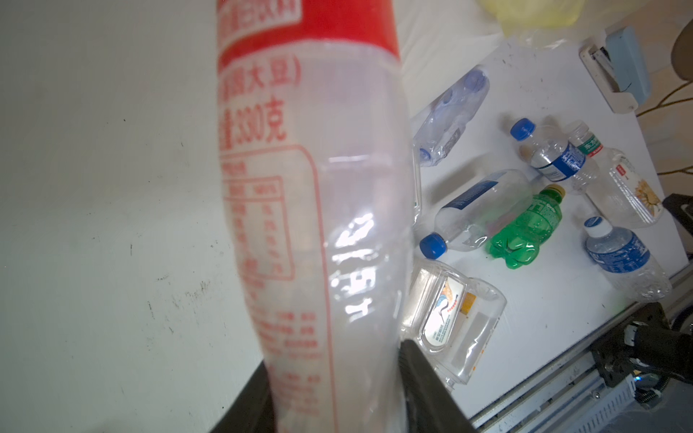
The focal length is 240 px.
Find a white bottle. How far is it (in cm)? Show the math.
Location: (494, 202)
Edge pixels: (423, 253), (528, 180)
Apparent span = sqrt((528 - 423)^2 + (253 - 180)^2) = 128 px
Physical span ≈ 18.1 cm
Depth = focal length * physical span / apparent span = 240 * 18.1 / 128 = 33.9 cm
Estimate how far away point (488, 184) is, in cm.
33.9
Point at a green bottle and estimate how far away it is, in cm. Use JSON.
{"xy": [516, 242], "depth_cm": 34.4}
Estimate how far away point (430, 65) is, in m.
0.228
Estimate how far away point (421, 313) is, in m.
0.291
